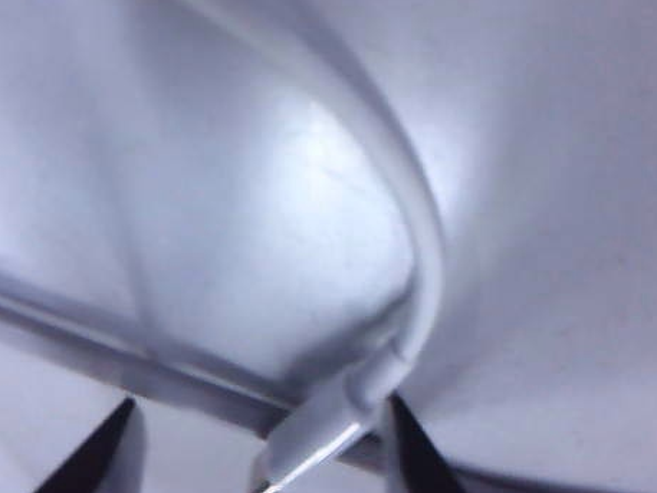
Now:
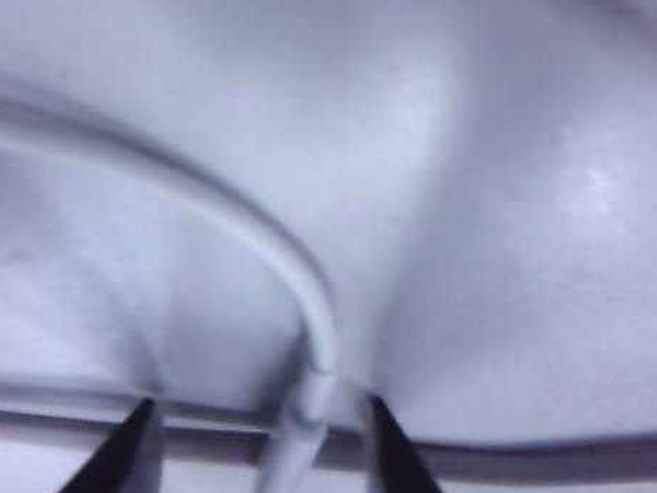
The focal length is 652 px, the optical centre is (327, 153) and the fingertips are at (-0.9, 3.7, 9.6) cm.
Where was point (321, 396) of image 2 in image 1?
[388, 382]
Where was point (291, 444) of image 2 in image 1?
[341, 421]
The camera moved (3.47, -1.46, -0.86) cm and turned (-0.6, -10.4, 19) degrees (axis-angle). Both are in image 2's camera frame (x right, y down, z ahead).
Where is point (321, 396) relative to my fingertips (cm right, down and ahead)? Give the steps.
In image 1: (388, 382)
Lens distortion: small
Corrected for the turn = (388, 382) rotated by (0.6, 10.4, -19) degrees = (583, 331)
Parallax in x = 583 - 321 = 262 px
Pixels from centre = 583 - 327 = 256 px
Depth = (focal length * move right - pixels from centre * move ahead) / parallax = (652 * 3.47 - 256 * (-0.86)) / 262 = (2262.44 - (-220.16)) / 262 = 2482.6 / 262 = 9.5 cm
Right of the camera = (x - centre x) * depth / focal length = (321 - 327) * 9.5 / 652 = -0.1 cm
Down from the camera = (y - centre y) * depth / focal length = (396 - 153) * 9.5 / 652 = 3.5 cm
Offset = (right, down, depth) - fingertips = (-0.1, 3.5, 9.5) - (-0.9, 3.7, 9.6) = (0.8, -0.2, -0.1) cm
Between the fingers? yes
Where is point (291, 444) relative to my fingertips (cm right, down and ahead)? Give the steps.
In image 1: (341, 421)
Lens distortion: small
Corrected for the turn = (341, 421) rotated by (0.6, 10.4, -19) degrees = (548, 382)
Parallax in x = 548 - 291 = 257 px
Pixels from centre = 548 - 327 = 221 px
Depth = (focal length * move right - pixels from centre * move ahead) / parallax = (652 * 3.47 - 221 * (-0.86)) / 257 = (2262.44 - (-190.06)) / 257 = 2452.5 / 257 = 9.5 cm
Right of the camera = (x - centre x) * depth / focal length = (291 - 327) * 9.5 / 652 = -0.5 cm
Down from the camera = (y - centre y) * depth / focal length = (444 - 153) * 9.5 / 652 = 4.2 cm
Offset = (right, down, depth) - fingertips = (-0.5, 4.2, 9.5) - (-0.9, 3.7, 9.6) = (0.4, 0.5, -0.1) cm
Between the fingers? yes
